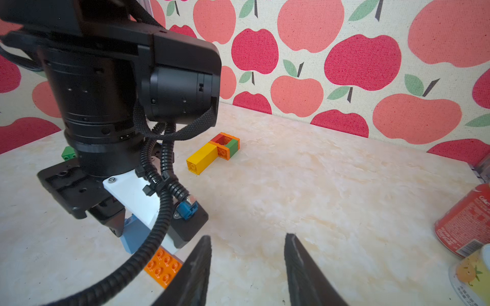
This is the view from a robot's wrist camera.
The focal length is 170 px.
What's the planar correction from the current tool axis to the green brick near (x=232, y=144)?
4.0 centimetres left, then 10.7 centimetres down
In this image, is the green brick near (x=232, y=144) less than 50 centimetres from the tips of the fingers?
Yes
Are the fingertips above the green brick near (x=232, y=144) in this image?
No
